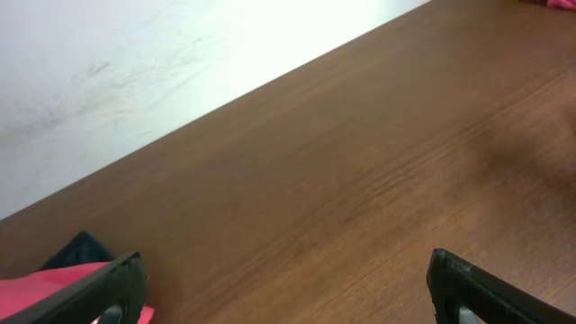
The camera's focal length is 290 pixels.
Q: Estimate how far the fabric @ column 24, row 291 sits to the left or right of the gripper tips. Answer in a sentence.
A: In the left-right direction, the fabric @ column 24, row 291 is displaced from the claw by 25.6 centimeters left.
Q: How far is the fabric @ column 24, row 291 displaced vertically from the end effector's aim, in the end effector frame? Answer in a sentence.
A: The TCP, moving up or down in the tool frame to center on the fabric @ column 24, row 291, needs to go 16.4 centimeters down.
Q: how far ahead along the gripper direction is the fabric @ column 24, row 291
Answer in a sentence.
A: For the fingertips to be even with the fabric @ column 24, row 291, the arm must advance 12.6 centimeters.
